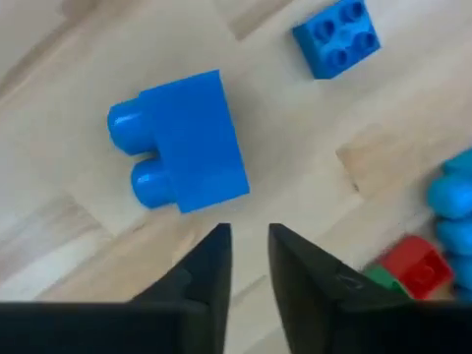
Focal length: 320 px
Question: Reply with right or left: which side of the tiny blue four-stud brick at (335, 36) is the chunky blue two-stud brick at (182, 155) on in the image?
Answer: Left

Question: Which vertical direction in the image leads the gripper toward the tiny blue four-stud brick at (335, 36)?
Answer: Up

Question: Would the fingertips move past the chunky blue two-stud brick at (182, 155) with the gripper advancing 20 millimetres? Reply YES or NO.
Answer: NO

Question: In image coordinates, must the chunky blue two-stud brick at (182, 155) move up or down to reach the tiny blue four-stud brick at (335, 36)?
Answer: Up

